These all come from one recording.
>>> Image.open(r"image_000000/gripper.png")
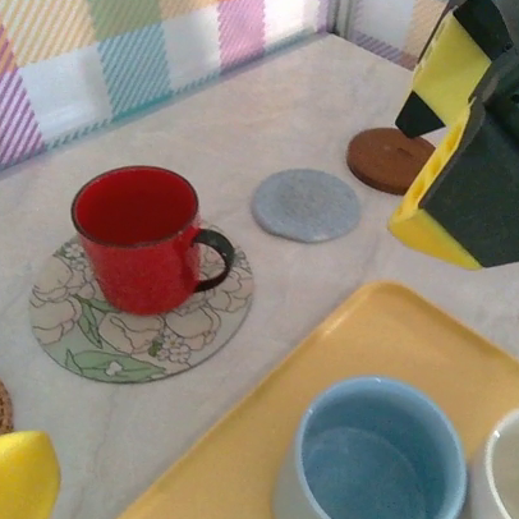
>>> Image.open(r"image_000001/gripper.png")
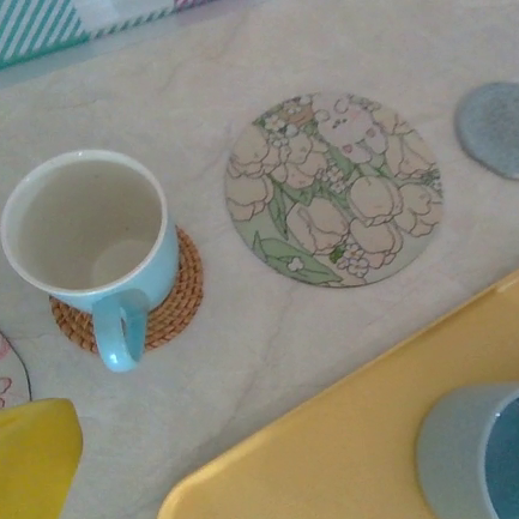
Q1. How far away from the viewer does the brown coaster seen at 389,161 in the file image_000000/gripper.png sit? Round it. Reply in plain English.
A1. About 0.56 m.

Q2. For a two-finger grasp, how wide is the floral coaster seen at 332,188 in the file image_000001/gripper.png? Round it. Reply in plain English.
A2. roughly 0.18 m

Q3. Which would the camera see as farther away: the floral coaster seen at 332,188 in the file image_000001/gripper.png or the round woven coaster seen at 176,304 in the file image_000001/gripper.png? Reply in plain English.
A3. The floral coaster is more distant.

